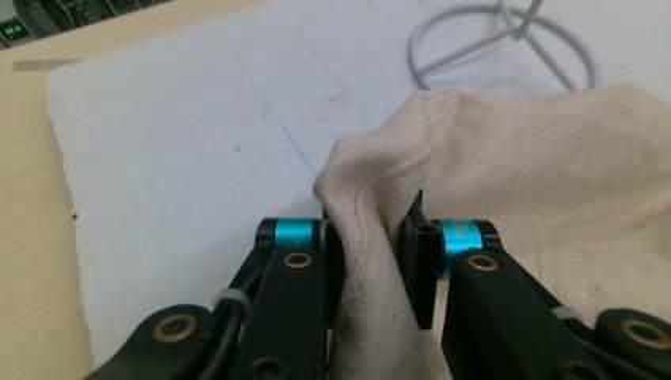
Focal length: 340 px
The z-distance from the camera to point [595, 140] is 15.7 centimeters.
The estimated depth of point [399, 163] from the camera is 9.6 centimeters.
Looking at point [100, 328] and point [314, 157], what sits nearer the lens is point [100, 328].
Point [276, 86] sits 24.6 centimeters from the camera.
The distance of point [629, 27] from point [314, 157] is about 28.5 centimeters.
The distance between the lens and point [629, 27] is 28.0 centimeters.
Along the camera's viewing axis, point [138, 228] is 19.0 centimeters out.
